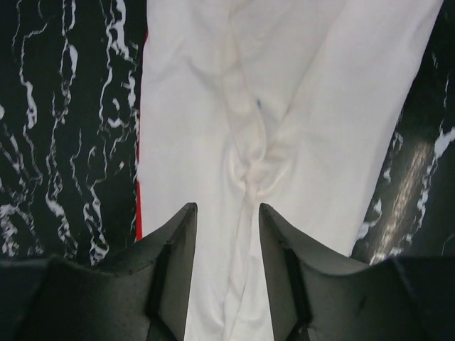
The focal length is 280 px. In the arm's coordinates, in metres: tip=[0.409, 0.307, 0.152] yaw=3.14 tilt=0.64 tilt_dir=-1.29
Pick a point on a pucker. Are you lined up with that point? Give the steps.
Pucker: at (253, 171)
Going straight down, the gripper lands at: (256, 160)
Error right in the image ≈ -0.004 m
Error up in the image ≈ -0.011 m
Image right, in the arm's axes = (cos(yaw), sin(yaw)) = (cos(3.14), sin(3.14)) = (-1.000, 0.002)
Image up, in the arm's axes = (-sin(yaw), cos(yaw)) = (-0.002, -1.000)
Move = error right * image right + error up * image up = -0.004 * (-1.000, 0.002) + (-0.011) * (-0.002, -1.000) = (0.004, 0.011) m
Goal = tip + move = (0.409, 0.307) + (0.004, 0.011) = (0.413, 0.318) m
Length of the move = sqrt(0.004^2 + 0.011^2) = 0.012 m
Lined up (within 0.02 m)? 0.012 < 0.02, so yes
